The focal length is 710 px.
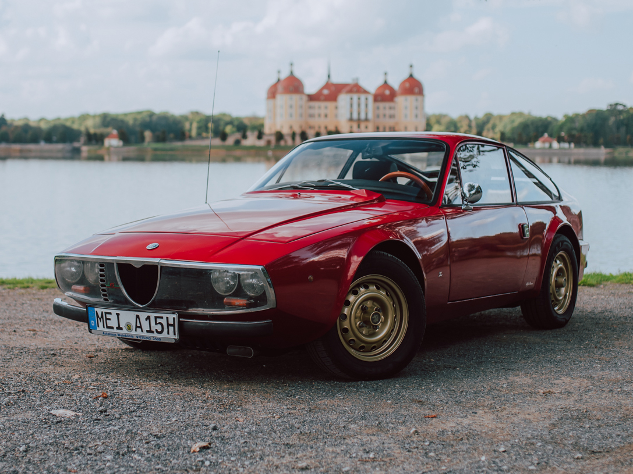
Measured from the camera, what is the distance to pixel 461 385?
12.9 feet

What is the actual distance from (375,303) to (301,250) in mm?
669

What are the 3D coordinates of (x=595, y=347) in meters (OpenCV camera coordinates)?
(2.01, 0.80, 5.09)

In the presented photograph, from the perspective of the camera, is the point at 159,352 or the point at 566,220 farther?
the point at 566,220

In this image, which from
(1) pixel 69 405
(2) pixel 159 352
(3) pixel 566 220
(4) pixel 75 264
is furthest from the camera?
(3) pixel 566 220

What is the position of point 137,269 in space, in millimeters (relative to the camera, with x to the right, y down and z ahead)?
(-972, 177, 3848)

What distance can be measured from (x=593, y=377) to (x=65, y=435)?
116 inches

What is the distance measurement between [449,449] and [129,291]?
1.93m

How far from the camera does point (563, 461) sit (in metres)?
2.79

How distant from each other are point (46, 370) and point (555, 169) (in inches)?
2611

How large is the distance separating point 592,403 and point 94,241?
115 inches

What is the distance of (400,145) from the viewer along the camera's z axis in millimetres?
5137

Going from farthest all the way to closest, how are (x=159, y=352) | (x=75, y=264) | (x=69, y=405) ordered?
(x=159, y=352), (x=75, y=264), (x=69, y=405)

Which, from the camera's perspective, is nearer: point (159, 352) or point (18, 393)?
point (18, 393)

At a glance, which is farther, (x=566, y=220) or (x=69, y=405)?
(x=566, y=220)

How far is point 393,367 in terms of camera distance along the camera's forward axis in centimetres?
405

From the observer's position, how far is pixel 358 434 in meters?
3.06

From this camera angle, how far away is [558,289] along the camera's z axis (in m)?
5.95

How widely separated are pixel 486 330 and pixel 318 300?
8.72 feet

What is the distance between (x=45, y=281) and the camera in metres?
9.90

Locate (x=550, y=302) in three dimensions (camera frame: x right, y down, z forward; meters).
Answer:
(1.88, 0.53, 5.71)

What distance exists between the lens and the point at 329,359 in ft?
12.6

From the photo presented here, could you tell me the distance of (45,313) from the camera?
7.01 m
